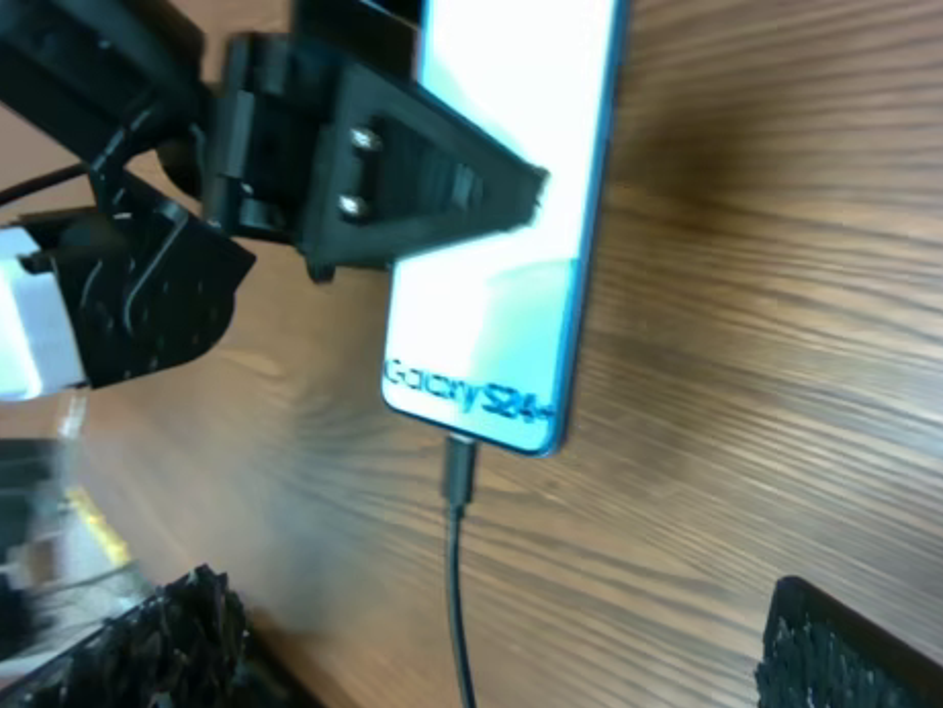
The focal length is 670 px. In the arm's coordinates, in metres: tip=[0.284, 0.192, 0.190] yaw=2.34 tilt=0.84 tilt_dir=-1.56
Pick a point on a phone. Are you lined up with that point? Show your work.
Phone: at (522, 60)
Where the gripper would land if it went straight down: (846, 503)
Error right in the image ≈ -0.050 m
Error up in the image ≈ 0.133 m
Image right, in the arm's axes = (cos(yaw), sin(yaw)) = (cos(2.34), sin(2.34)) = (-0.696, 0.718)
Image up, in the arm's axes = (-sin(yaw), cos(yaw)) = (-0.718, -0.696)
Move = error right · image right + error up · image up = -0.050 · (-0.696, 0.718) + 0.133 · (-0.718, -0.696) = (-0.061, -0.128) m
Goal = tip + move = (0.284, 0.192) + (-0.061, -0.128) = (0.223, 0.064) m
Distance to move = √((-0.061)² + (-0.128)²) = 0.142 m
Lined up (within 0.02 m)? 0.142 ≥ 0.02, so no
